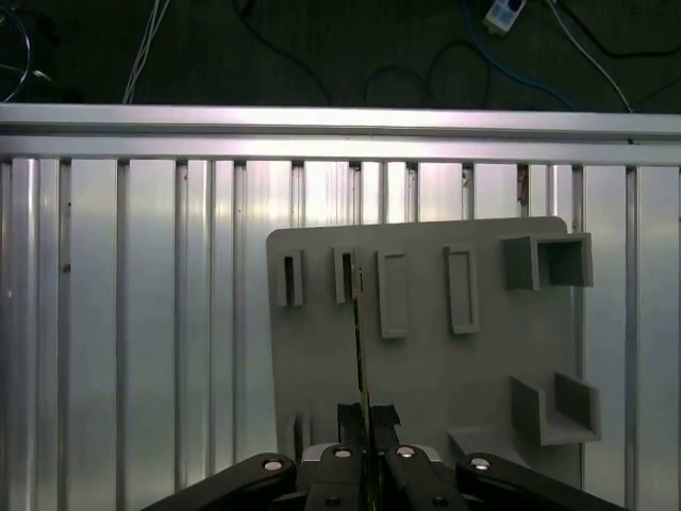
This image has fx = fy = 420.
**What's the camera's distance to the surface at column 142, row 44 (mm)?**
Close to 1123 millimeters.

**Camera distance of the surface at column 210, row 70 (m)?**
1.125 meters, roughly.

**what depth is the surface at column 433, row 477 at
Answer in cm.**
Around 9.8 centimeters.

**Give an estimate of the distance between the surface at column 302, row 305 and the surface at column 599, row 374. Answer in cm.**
About 21.7 centimeters.

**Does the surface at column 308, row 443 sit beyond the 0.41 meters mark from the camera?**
No

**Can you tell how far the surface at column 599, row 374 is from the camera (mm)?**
297 millimeters or so.

